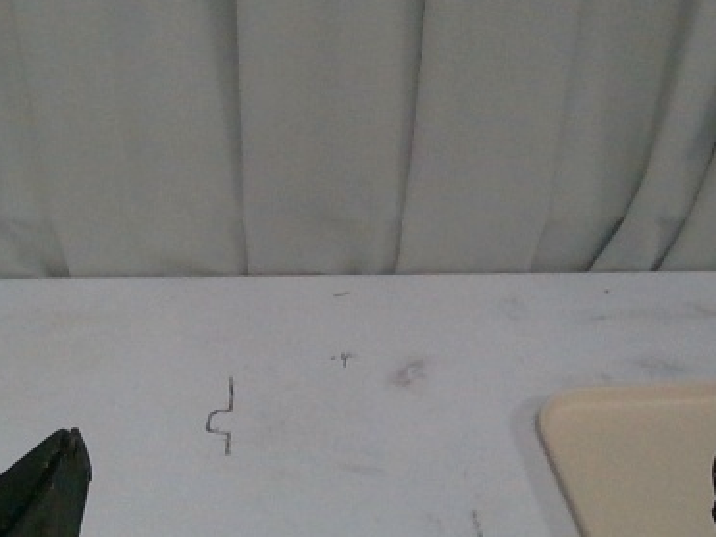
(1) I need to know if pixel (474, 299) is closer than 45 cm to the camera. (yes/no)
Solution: No
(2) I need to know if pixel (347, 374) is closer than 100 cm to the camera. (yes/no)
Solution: Yes
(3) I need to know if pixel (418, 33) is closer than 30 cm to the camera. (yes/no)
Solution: No
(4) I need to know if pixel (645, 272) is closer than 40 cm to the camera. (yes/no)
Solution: No
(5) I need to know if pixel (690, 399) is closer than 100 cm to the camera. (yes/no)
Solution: Yes
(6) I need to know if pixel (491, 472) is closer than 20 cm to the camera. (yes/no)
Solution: No
